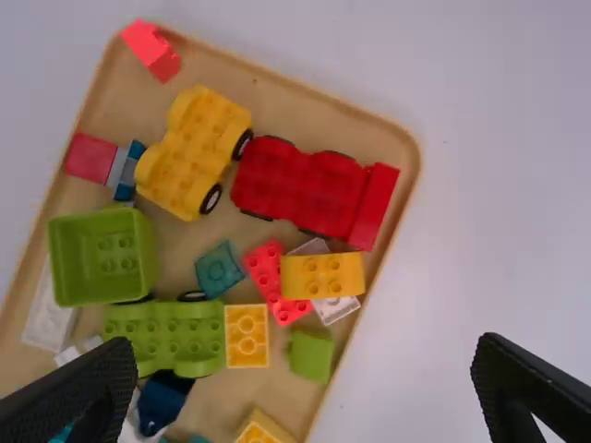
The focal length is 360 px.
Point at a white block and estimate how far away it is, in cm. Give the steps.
Pixel: (50, 322)
Endpoints: (33, 300), (75, 313)
Size in pixels = √((75 - 33)² + (313 - 300)²) = 44 px
Real size ≈ 3.5 cm
Depth = focal length · real size / size in pixels = 360 · 3.5 / 44 = 28.6 cm
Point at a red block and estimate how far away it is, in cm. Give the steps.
Pixel: (142, 37)
Endpoints: (140, 59), (164, 39)
Size in pixels = √((164 - 140)² + (59 - 39)²) = 31 px
Real size ≈ 2.4 cm
Depth = focal length · real size / size in pixels = 360 · 2.4 / 31 = 27.9 cm
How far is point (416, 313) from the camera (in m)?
0.295
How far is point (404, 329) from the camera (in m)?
0.295
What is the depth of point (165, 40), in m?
0.267
